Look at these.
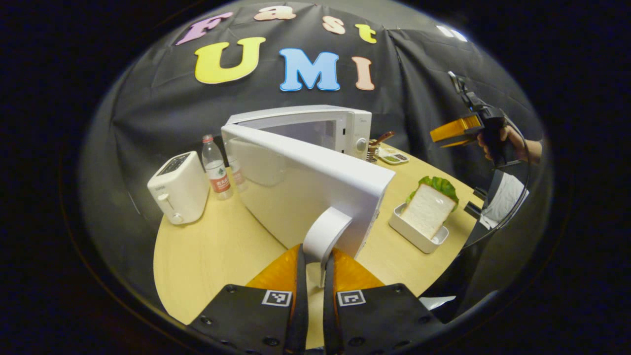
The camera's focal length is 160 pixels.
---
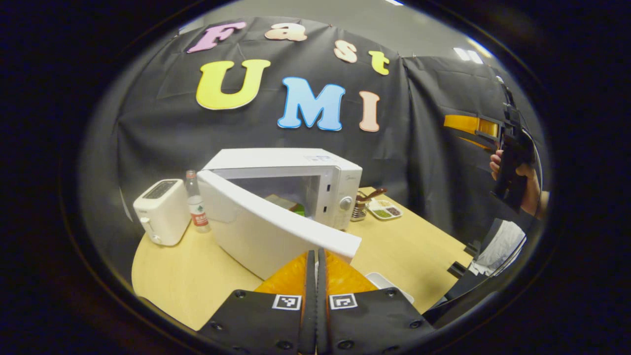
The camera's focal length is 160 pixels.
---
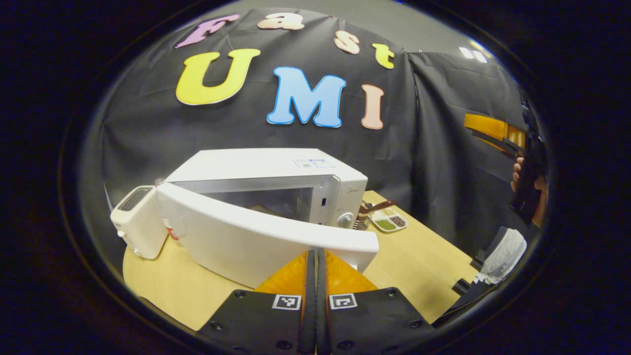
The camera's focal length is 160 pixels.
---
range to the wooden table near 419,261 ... 14.3 inches
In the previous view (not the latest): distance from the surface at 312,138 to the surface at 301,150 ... 9.3 inches
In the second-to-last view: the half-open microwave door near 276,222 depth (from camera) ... 6.4 inches
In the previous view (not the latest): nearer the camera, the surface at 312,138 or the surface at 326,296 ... The surface at 326,296
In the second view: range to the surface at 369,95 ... 33.7 inches
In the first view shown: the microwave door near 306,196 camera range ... 5.9 inches
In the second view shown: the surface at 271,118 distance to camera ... 26.9 inches
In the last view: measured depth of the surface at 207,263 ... 7.7 inches
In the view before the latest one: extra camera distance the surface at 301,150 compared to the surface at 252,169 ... 10.8 inches
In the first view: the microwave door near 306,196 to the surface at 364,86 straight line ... 41.8 inches
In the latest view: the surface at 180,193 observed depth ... 6.0 inches
